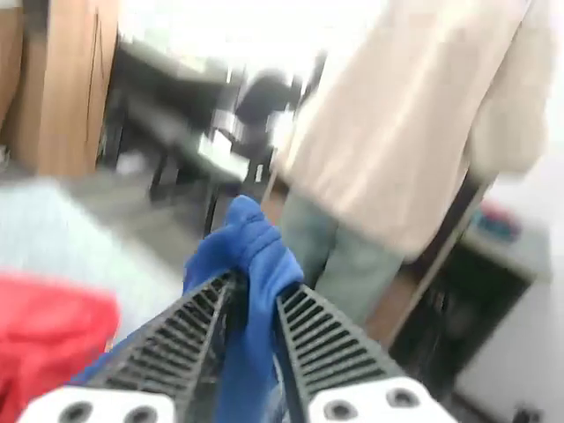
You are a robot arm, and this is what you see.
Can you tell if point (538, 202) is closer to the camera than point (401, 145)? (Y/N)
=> N
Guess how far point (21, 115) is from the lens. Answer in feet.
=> 6.6 feet
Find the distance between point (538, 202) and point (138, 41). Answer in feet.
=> 7.3 feet
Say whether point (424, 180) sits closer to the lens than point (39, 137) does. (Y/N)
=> Y
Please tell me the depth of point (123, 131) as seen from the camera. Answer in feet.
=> 8.2 feet
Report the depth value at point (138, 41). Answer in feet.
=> 7.7 feet
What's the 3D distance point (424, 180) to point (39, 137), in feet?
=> 6.5 feet
